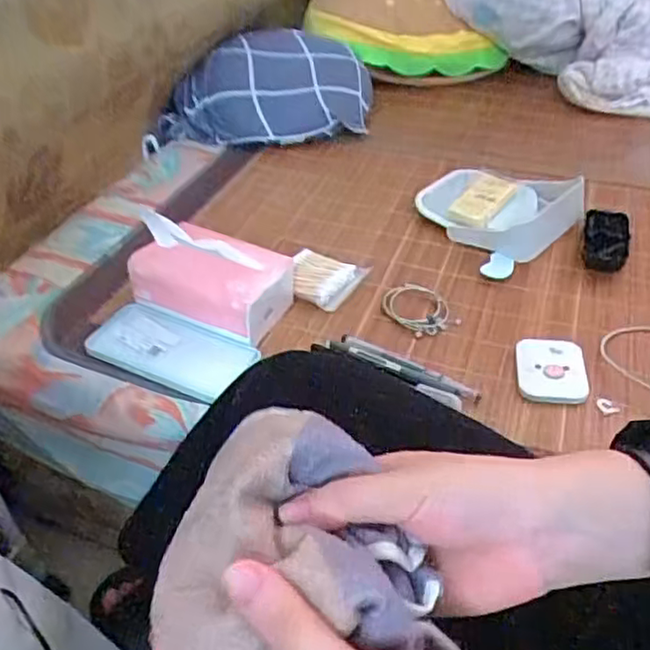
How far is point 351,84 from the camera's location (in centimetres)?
102.4

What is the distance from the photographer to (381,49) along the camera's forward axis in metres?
1.089

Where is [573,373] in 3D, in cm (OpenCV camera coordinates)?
(23.6, 4.6, 61.5)

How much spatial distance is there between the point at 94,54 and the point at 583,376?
2.052 ft

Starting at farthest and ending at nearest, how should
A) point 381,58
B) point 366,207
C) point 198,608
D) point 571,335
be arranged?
point 381,58, point 366,207, point 571,335, point 198,608

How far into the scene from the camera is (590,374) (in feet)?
2.010

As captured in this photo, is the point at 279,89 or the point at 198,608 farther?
the point at 279,89

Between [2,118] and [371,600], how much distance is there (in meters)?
0.622

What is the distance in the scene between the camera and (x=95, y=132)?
810mm

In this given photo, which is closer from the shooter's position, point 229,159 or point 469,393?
point 469,393

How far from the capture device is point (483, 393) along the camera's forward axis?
2.012 feet

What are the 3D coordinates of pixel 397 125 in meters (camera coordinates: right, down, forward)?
(0.118, -0.327, 1.056)

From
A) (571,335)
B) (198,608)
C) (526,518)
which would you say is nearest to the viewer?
(198,608)

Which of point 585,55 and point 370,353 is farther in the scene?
point 585,55

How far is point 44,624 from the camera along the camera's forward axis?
1.919 feet

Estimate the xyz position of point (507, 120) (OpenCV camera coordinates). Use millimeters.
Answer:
(302, -338, 1070)

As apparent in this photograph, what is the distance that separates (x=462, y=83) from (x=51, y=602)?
3.417ft

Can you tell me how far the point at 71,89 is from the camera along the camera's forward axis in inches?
28.49

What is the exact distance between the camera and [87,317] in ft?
2.211

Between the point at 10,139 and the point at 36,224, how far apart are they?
119 mm

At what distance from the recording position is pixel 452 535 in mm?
269

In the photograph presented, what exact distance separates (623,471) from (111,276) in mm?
598

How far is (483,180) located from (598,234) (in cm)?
16.7
